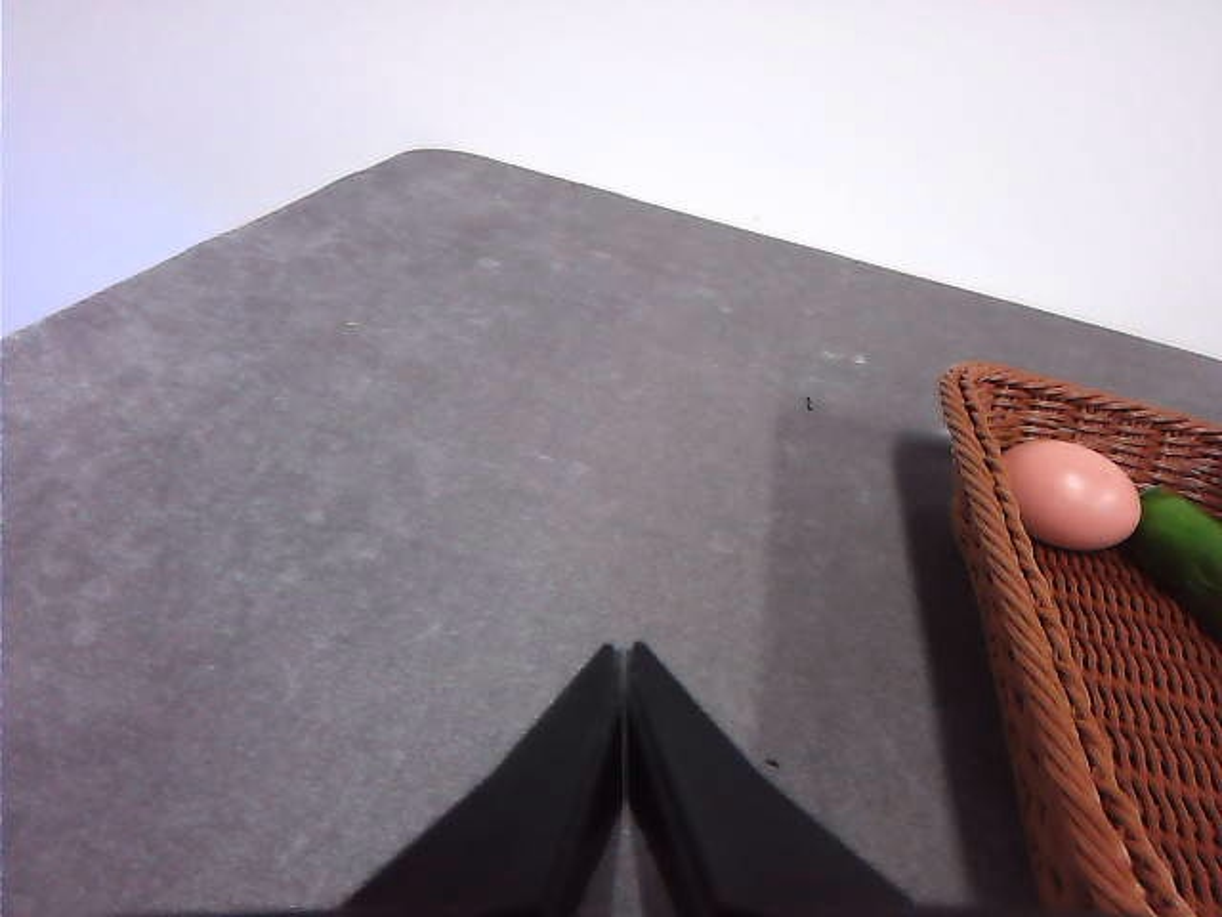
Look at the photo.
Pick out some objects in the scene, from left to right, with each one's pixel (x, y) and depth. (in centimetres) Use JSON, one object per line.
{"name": "brown wicker basket", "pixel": [1110, 696], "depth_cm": 30.5}
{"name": "green cucumber", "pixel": [1175, 541], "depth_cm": 35.9}

